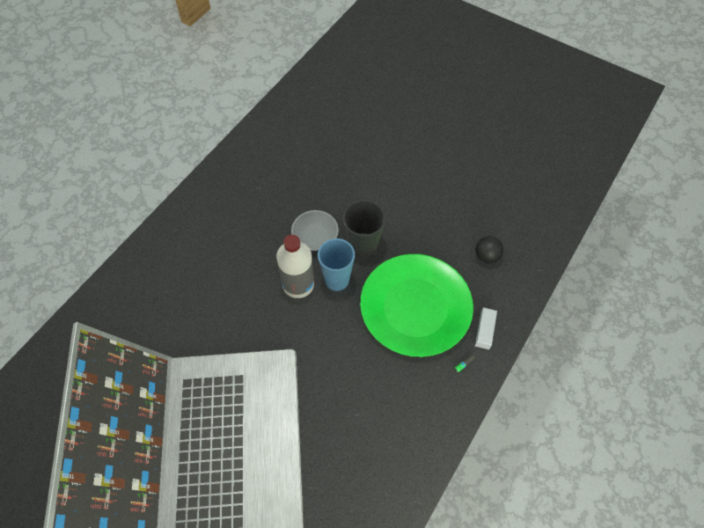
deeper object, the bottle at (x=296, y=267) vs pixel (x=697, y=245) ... Pixel (x=697, y=245).
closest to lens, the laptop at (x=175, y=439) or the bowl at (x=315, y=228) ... The laptop.
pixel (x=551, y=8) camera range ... 2.65 m.
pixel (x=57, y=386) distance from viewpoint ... 1.14 m.
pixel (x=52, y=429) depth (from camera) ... 1.10 m.
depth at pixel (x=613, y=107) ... 1.48 m.
